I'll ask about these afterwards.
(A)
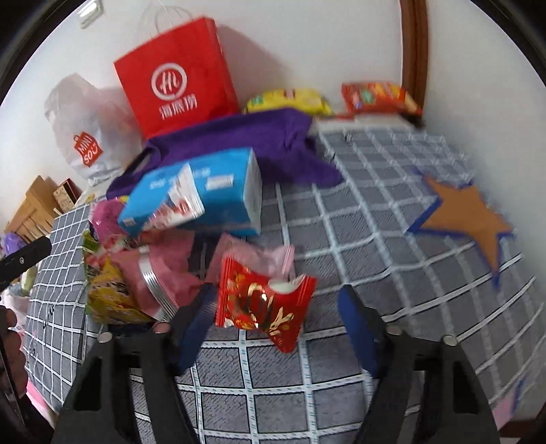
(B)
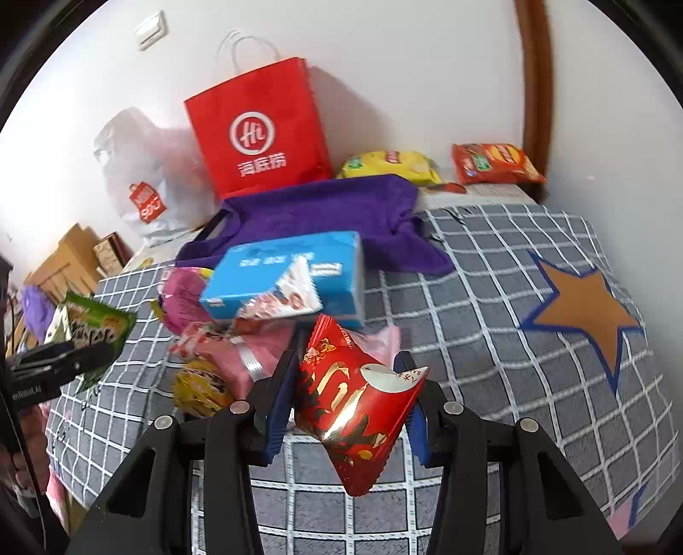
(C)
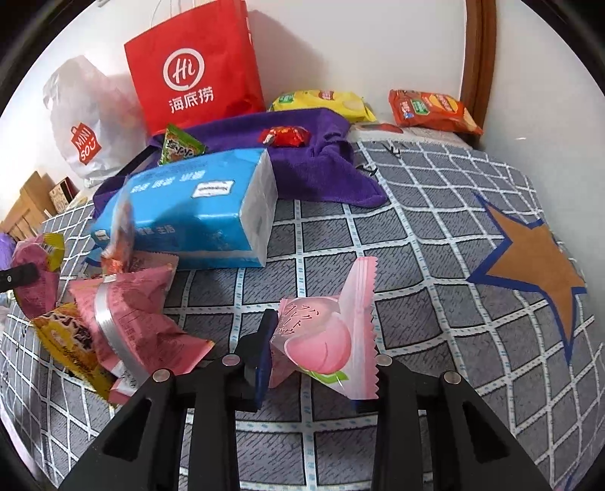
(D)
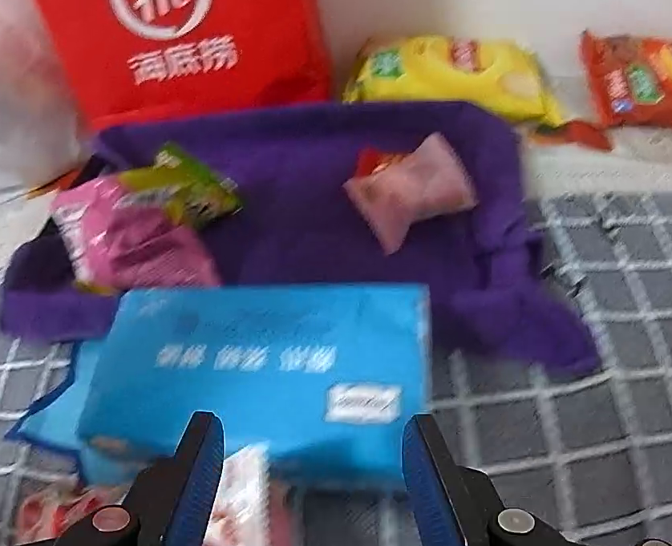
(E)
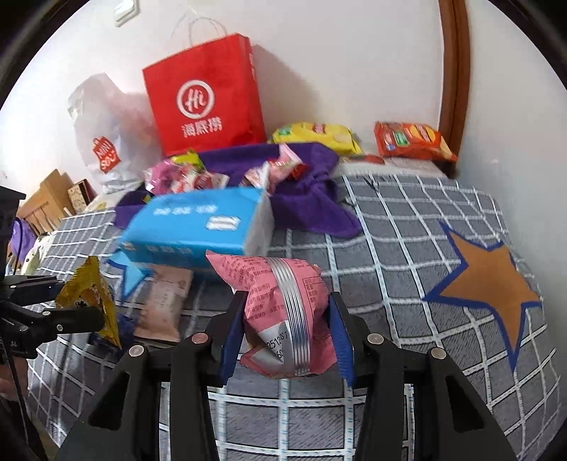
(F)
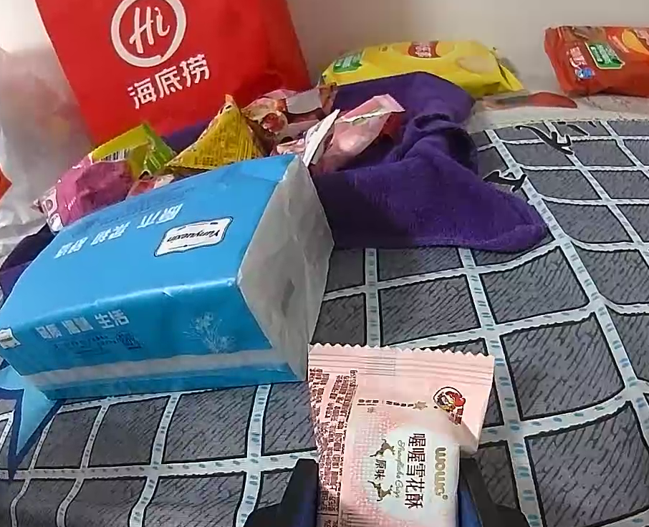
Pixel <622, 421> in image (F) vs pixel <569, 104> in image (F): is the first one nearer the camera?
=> Yes
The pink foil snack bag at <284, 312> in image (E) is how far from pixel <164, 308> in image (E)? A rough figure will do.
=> 0.13 metres
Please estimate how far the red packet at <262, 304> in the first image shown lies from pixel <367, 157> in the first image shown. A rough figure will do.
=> 0.25 metres
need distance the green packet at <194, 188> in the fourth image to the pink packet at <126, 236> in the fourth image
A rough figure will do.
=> 0.05 metres
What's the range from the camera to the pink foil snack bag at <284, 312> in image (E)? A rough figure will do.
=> 0.10 metres
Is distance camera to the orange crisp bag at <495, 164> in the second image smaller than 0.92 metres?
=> Yes
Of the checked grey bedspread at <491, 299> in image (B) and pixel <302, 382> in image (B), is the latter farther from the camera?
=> No
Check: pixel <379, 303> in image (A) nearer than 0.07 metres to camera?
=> No
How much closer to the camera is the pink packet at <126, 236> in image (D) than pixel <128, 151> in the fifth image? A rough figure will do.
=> 0.11 metres
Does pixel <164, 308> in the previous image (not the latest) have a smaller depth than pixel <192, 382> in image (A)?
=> No
